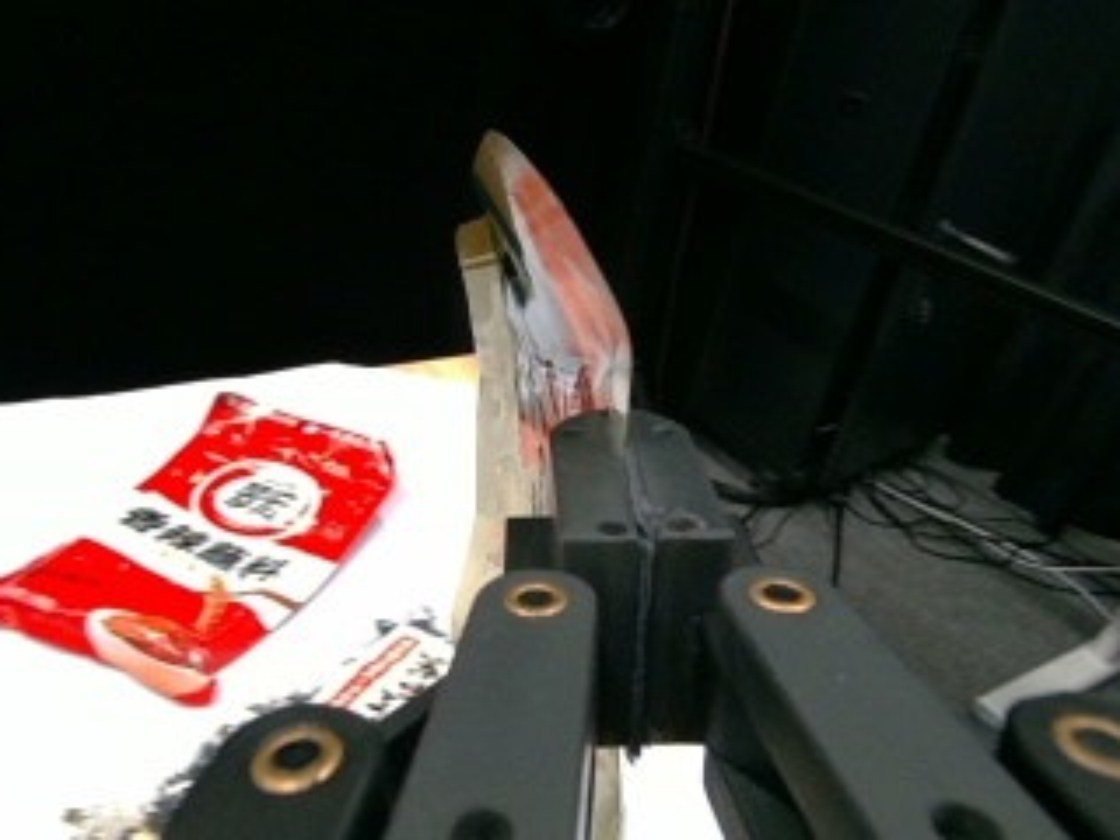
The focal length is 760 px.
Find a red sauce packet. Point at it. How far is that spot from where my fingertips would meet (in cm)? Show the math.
Where the fingertips would meet: pixel (608, 479), depth ≈ 11.2 cm
Red sauce packet: pixel (187, 575), depth ≈ 43.0 cm
Ahead = object depth − fingertip depth = 43.0 − 11.2 = 31.8 cm
Right of the fingertips ≈ -21.4 cm
Down from the fingertips ≈ 7.9 cm
Straight-line distance = √(ahead² + right² + down²) = √(31.8² + (-21.4)² + 7.9²) = 39.1 cm
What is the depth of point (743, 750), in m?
0.072
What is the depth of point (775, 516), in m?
1.761
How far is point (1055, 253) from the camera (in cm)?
178.9
